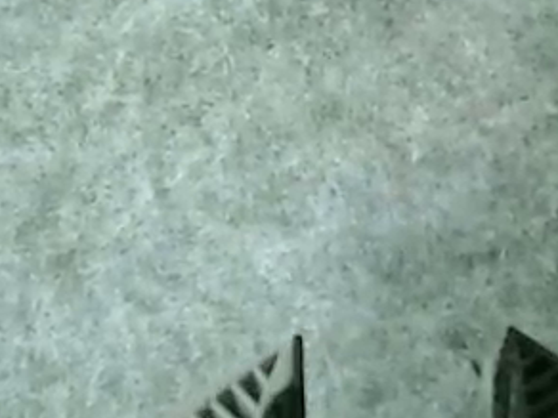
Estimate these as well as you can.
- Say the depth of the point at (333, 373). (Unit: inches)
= 6.3
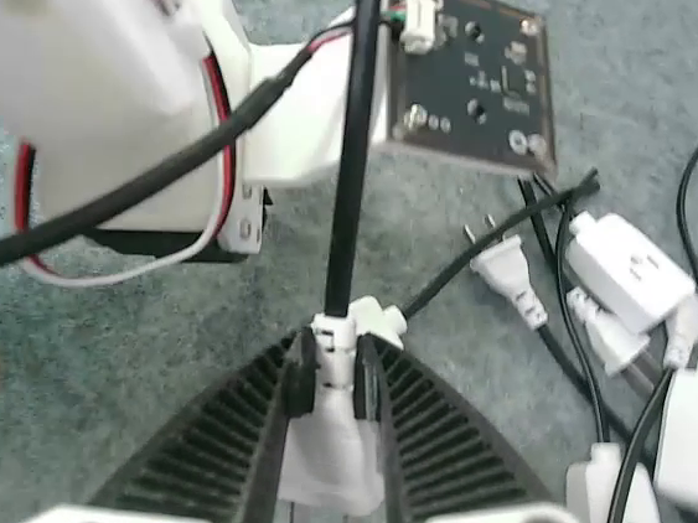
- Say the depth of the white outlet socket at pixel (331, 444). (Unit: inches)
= 5.0
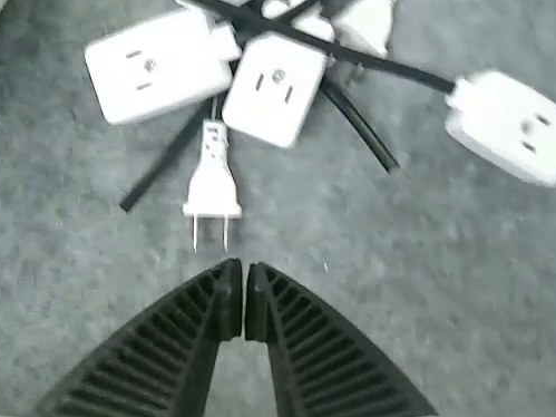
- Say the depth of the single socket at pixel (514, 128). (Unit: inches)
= 8.1
